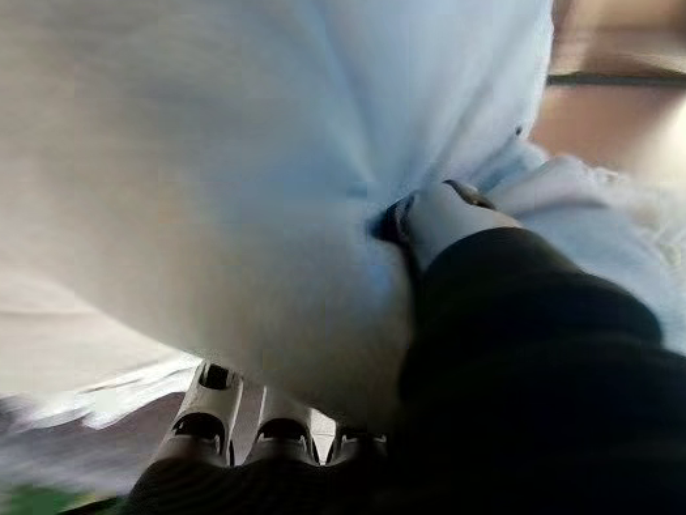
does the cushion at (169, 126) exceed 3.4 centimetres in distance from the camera Yep
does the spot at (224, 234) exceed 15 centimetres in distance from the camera Nope
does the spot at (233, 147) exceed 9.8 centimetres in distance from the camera Nope
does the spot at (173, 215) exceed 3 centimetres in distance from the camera Yep
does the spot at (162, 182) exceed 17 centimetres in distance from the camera Nope
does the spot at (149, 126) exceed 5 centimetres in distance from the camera Yep
